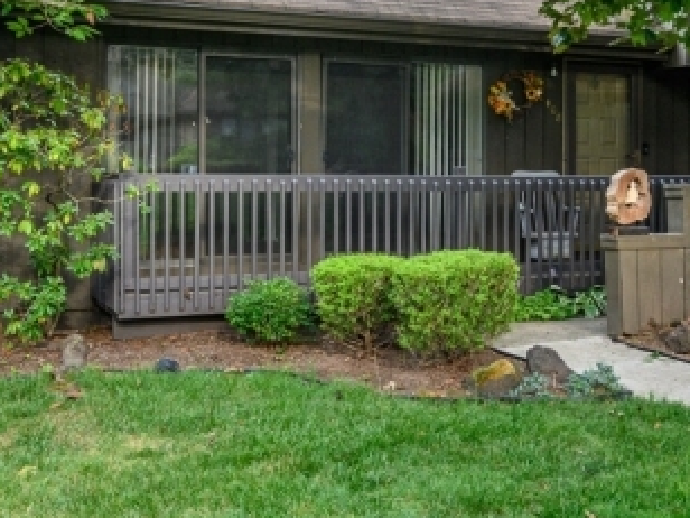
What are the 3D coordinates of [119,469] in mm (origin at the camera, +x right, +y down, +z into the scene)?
(-856, 809, 4583)

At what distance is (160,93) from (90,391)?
3.81 meters

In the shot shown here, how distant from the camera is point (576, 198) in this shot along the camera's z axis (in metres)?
8.97

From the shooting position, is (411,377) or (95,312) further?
(95,312)

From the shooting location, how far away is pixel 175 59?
9134mm

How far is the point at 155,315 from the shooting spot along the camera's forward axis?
25.7ft

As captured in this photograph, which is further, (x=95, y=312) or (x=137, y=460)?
(x=95, y=312)

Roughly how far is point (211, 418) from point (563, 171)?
608cm

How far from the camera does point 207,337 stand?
7805 mm

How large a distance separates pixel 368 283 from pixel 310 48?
3296 millimetres

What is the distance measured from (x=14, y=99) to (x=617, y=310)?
435 centimetres

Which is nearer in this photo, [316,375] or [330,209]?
[316,375]

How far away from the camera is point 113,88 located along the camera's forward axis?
8.99m

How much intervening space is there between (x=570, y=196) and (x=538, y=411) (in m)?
4.07

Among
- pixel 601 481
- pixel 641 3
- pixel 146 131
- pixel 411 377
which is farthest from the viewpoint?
pixel 146 131

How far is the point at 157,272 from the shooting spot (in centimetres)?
801

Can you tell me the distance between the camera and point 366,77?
9694 millimetres

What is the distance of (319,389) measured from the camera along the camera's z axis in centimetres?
584

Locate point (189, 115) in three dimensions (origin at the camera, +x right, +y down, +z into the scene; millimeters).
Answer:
(-1263, -1201, 9223)

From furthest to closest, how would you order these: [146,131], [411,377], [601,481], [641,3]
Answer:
1. [146,131]
2. [641,3]
3. [411,377]
4. [601,481]

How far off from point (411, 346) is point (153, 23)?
3.60 metres

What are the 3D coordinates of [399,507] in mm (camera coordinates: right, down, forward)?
(207, 871, 3975)

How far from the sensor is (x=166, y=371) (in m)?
6.49
